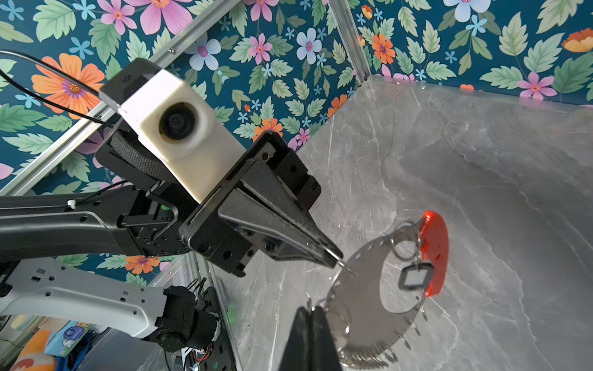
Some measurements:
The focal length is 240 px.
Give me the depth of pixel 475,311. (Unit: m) 0.312m.
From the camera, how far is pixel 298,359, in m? 0.067m.
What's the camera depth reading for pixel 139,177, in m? 0.220m.
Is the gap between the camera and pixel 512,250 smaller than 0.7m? Yep.
